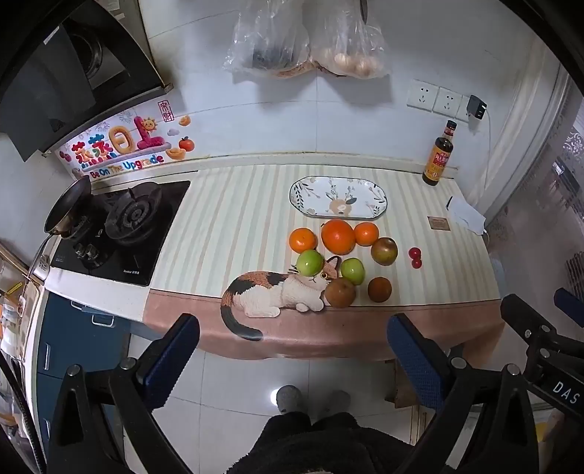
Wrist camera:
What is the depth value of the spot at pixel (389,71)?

15.5 inches.

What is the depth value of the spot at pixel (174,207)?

26.4 inches.

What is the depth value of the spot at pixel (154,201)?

25.7 inches.

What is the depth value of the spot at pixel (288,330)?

17.7 inches.

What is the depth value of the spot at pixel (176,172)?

30.6 inches.

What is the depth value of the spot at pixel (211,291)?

20.0 inches.

